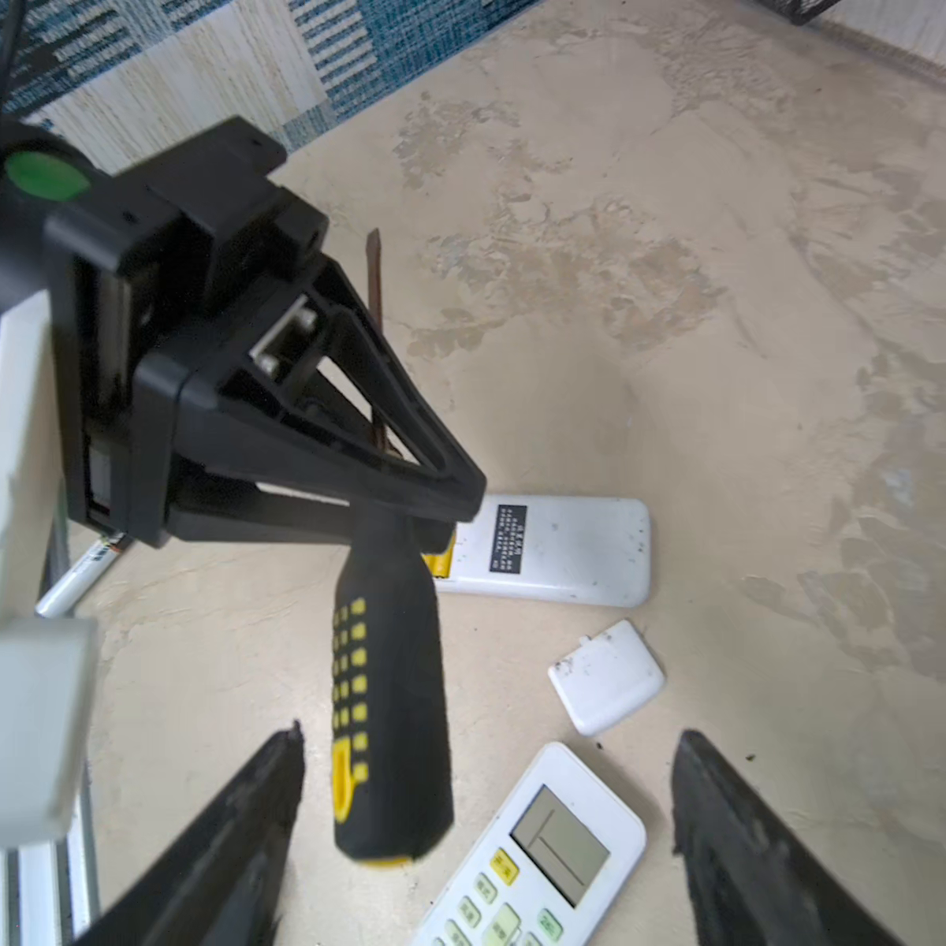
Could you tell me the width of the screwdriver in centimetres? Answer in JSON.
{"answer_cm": 2.6}

